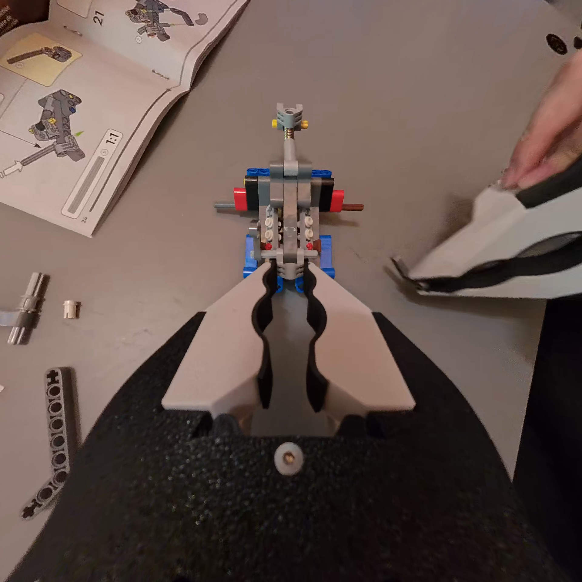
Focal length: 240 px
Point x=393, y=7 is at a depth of 26.9 cm.
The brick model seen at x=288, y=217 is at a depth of 14.2 cm.
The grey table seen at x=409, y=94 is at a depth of 24.4 cm.
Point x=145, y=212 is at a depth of 16.2 cm.
